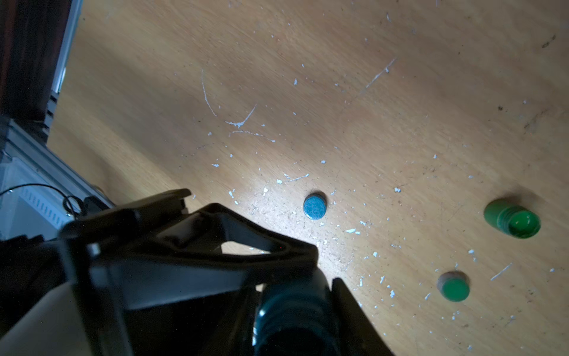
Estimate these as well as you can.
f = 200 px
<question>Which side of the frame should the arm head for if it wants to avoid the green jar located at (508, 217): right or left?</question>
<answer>left</answer>
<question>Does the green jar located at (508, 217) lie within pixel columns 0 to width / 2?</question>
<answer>no</answer>
